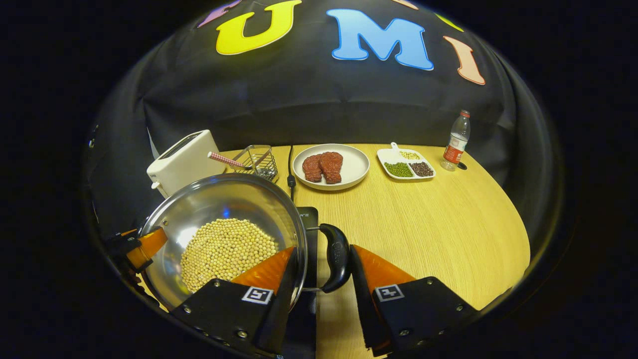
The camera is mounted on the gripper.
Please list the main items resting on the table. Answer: Metal pan, white appliance, wire basket, round plate, divided dish, bottle
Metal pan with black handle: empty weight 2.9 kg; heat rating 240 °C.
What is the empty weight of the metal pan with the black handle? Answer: The empty weight of the metal pan is 2.9 kg.
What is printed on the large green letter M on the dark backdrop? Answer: The large letter M on the backdrop is blue rather than green, and nothing appears to be printed on it.
Nearer to camera: the divided dish at column 394, row 149, or the pot at column 219, row 199? Answer: The pot.
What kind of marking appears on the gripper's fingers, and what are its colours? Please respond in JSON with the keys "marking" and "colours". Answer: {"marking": "square fiducial-style tags", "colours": ["black", "white"]}
